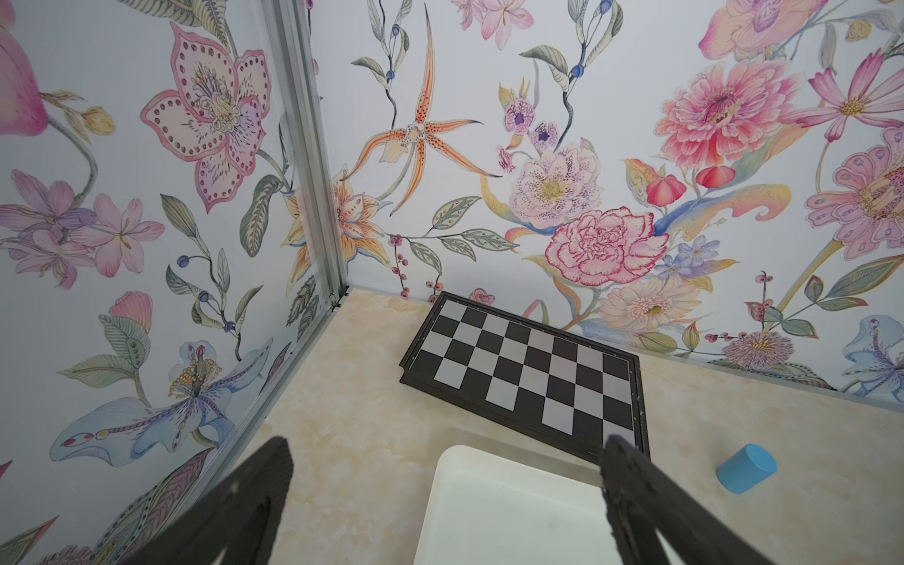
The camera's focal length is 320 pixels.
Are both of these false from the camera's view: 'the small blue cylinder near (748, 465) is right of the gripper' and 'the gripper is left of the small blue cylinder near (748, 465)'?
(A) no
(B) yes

A

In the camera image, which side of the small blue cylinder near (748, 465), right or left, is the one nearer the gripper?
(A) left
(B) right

A

